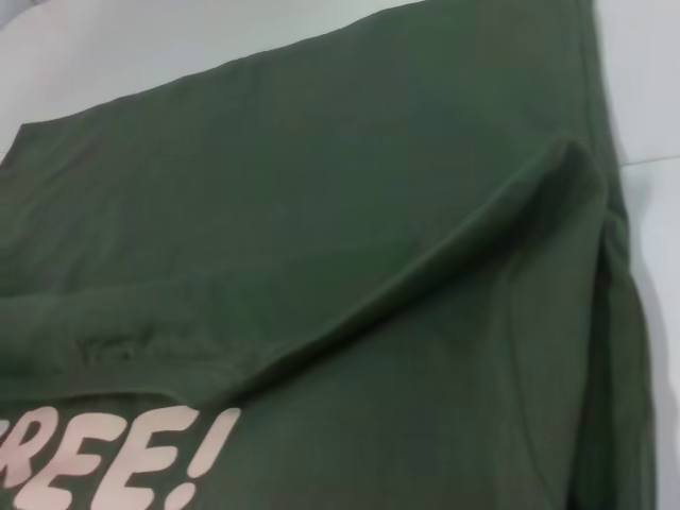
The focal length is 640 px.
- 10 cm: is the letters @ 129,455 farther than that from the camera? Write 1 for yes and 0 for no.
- 1
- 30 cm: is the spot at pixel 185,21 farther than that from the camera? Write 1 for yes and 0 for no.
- 1
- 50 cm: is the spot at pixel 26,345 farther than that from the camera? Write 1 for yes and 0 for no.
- 0
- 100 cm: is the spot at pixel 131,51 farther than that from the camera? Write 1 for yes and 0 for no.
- 0
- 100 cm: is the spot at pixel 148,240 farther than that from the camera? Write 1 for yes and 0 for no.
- 0
